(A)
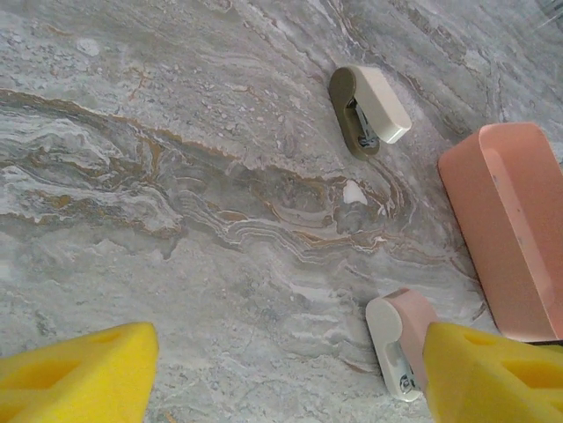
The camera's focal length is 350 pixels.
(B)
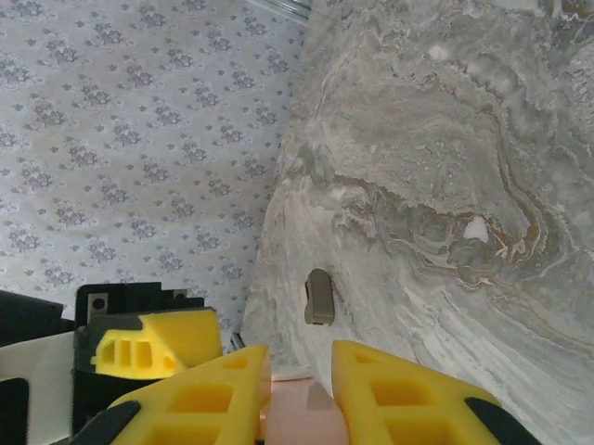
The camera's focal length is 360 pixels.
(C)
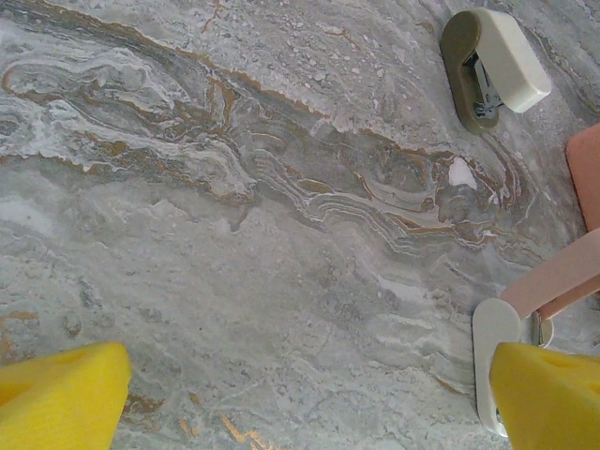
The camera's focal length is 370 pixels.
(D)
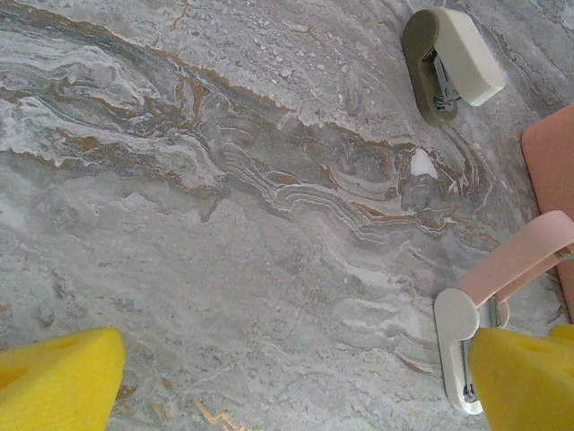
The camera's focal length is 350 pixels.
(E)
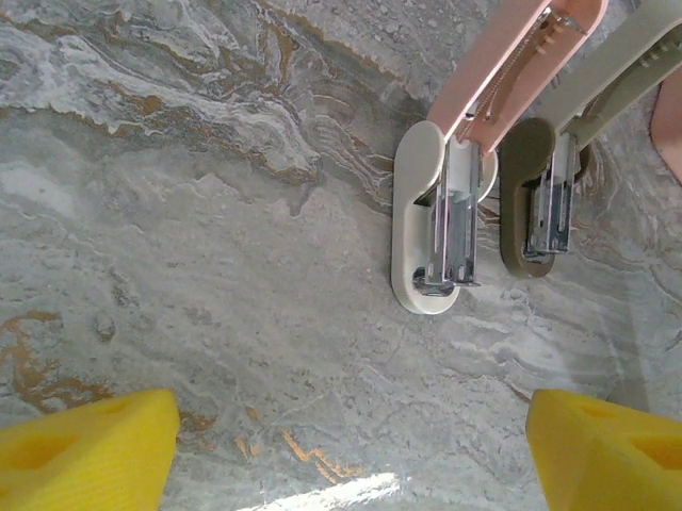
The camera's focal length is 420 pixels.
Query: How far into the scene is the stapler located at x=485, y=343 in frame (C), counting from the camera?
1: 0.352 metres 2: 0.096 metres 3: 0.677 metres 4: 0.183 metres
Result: 4: 0.183 metres
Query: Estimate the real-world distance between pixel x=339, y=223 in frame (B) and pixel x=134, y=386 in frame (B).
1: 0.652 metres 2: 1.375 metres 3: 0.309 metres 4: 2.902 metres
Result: 3: 0.309 metres
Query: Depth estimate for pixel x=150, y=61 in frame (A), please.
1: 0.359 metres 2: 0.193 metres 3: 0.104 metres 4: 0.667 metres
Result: 2: 0.193 metres
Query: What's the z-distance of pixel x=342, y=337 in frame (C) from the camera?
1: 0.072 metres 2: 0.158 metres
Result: 2: 0.158 metres
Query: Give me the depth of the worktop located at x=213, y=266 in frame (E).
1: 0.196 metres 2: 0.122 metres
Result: 2: 0.122 metres
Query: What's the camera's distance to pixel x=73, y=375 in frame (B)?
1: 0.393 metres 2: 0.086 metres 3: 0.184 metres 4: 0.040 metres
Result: 3: 0.184 metres
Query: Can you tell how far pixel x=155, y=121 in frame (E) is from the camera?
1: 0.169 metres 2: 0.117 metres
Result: 2: 0.117 metres
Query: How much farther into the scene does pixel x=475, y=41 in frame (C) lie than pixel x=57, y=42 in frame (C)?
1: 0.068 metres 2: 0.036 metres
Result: 1: 0.068 metres
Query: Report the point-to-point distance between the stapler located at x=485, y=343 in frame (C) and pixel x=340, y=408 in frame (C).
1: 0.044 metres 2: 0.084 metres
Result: 2: 0.084 metres
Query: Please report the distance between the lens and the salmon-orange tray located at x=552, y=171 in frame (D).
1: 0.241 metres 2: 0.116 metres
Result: 1: 0.241 metres
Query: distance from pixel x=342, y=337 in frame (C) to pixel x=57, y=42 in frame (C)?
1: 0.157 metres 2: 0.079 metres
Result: 1: 0.157 metres
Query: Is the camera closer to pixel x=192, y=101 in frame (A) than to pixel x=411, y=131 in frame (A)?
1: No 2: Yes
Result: 2: Yes
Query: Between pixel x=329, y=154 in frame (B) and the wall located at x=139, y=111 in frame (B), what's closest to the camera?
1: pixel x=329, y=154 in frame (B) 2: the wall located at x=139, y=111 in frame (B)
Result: 1: pixel x=329, y=154 in frame (B)
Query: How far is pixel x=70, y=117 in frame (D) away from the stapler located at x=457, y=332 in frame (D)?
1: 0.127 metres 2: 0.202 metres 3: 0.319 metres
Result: 2: 0.202 metres
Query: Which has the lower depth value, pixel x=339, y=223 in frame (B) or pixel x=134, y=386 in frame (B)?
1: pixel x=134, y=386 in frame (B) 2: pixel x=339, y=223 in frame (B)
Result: 1: pixel x=134, y=386 in frame (B)
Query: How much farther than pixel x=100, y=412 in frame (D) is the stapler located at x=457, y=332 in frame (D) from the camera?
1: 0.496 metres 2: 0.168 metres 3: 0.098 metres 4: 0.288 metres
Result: 3: 0.098 metres
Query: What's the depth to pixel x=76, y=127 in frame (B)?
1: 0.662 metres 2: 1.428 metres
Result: 1: 0.662 metres
